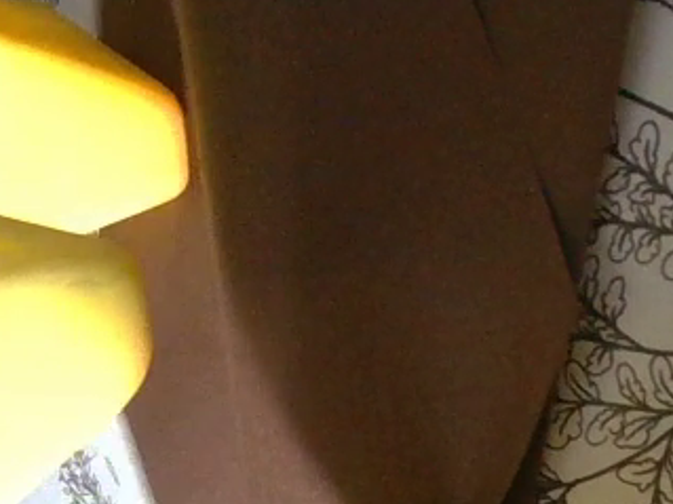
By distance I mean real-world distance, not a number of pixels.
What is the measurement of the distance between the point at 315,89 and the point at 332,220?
1.5 cm

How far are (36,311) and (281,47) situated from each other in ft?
0.139

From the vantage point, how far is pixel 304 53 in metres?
0.095

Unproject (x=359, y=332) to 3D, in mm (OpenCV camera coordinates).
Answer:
(3, 9, 95)

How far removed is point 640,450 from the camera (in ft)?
0.243

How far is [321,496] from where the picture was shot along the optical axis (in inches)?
4.02

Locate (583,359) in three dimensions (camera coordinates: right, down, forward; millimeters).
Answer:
(24, 11, 78)

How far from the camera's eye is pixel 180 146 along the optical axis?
0.402 feet

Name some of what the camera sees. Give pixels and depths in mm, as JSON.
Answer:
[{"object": "sheet", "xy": [344, 197], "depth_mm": 94}]

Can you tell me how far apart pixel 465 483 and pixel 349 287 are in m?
0.026

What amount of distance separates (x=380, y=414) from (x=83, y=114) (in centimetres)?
6.0

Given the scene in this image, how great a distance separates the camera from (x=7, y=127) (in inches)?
4.73

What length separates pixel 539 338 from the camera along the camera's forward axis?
0.080m

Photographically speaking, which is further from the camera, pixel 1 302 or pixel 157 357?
pixel 157 357

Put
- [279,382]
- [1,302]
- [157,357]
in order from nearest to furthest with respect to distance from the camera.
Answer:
[1,302], [279,382], [157,357]

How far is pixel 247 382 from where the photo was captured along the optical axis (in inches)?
4.29

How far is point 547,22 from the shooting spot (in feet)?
0.244

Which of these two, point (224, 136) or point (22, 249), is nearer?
point (22, 249)
